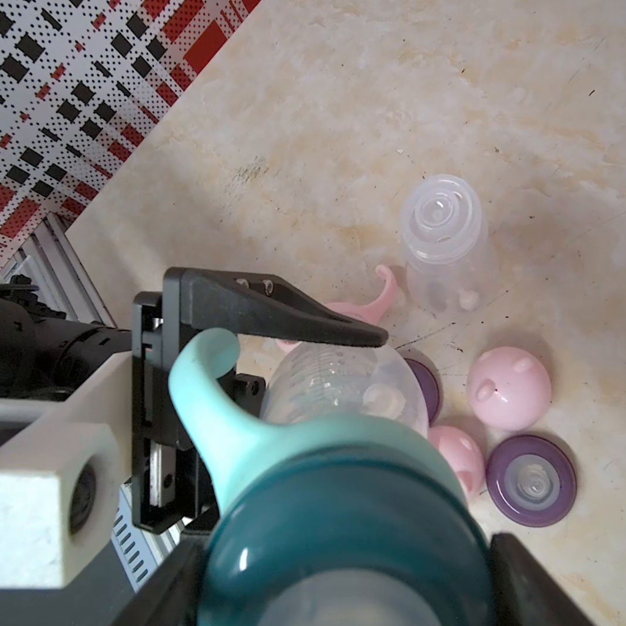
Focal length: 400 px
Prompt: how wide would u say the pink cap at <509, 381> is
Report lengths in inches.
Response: 2.5 inches.

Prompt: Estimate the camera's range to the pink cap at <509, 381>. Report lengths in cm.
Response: 30.9 centimetres.

